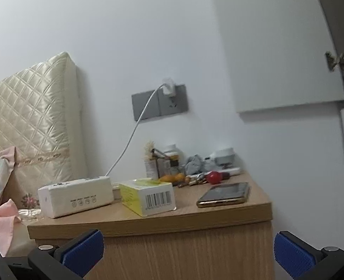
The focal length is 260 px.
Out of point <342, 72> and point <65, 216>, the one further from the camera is point <342, 72>.
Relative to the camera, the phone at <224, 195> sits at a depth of 0.378 meters.
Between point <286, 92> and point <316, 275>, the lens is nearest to point <316, 275>.
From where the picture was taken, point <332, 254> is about 0.074 meters away.
